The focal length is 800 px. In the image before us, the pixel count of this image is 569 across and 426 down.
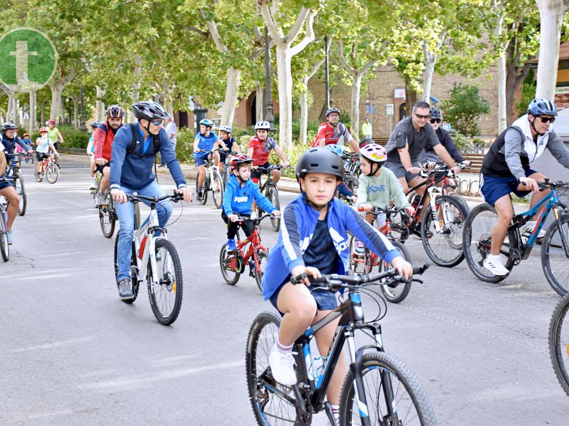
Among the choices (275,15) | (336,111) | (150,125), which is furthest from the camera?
(275,15)

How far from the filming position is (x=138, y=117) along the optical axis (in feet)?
23.5

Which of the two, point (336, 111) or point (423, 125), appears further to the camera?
point (336, 111)

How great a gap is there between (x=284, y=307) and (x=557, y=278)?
480cm

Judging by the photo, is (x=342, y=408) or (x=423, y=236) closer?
(x=342, y=408)

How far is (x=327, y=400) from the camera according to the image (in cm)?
380

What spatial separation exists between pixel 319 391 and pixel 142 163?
168 inches

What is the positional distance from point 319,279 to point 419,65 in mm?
36280

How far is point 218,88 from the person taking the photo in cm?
4644

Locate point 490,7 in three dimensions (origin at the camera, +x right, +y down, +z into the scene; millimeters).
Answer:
(7431, -7421, 28763)

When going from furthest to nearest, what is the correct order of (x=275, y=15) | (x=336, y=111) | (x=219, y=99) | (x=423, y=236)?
(x=219, y=99)
(x=275, y=15)
(x=336, y=111)
(x=423, y=236)

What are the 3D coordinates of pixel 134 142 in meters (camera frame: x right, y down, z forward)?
(-1.38, -0.65, 7.34)

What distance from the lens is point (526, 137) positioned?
305 inches

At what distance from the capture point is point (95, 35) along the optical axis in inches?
1189

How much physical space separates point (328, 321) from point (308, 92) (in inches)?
1956

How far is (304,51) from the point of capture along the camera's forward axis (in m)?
35.5

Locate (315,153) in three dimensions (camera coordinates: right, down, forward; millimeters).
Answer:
(146, -276, 3715)

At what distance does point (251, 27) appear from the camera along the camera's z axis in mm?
29360

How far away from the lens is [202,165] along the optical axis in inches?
679

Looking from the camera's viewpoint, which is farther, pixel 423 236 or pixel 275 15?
pixel 275 15

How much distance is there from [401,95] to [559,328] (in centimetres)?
3478

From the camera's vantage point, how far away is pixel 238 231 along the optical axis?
8461mm

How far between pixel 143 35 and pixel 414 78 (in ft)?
60.3
